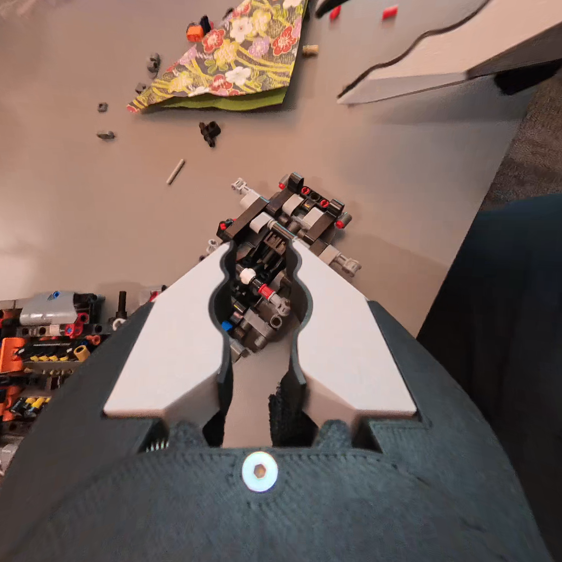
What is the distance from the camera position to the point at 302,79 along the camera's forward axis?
0.22 meters

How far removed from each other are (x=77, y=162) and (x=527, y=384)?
44.0 centimetres

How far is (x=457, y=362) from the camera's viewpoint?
0.29 metres

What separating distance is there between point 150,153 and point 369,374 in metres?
0.25

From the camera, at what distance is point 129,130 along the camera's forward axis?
0.808ft

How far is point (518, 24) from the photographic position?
0.390 feet

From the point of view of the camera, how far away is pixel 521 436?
24.9cm

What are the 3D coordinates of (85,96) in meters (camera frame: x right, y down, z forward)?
(-0.192, -0.180, 0.261)

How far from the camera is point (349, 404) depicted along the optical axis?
2.58 inches

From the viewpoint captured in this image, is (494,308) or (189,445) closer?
(189,445)

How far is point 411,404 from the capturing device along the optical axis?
0.07 m

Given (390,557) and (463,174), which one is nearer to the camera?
(390,557)

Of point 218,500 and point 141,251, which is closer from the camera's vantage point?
point 218,500

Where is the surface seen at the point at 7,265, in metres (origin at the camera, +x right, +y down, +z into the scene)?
(-0.252, -0.014, 0.245)

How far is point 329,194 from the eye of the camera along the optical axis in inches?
8.15

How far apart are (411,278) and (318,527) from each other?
16.9 cm

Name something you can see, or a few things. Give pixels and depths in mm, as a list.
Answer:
- black-and-grey lego assembly (284, 224): 192 mm
- folded floral paper (235, 51): 222 mm
- thin grey axle (176, 171): 228 mm
- small black connector (210, 131): 223 mm
- grey table (51, 210): 247 mm
- big multicoloured build (7, 349): 194 mm

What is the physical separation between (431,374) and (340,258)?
0.356 ft
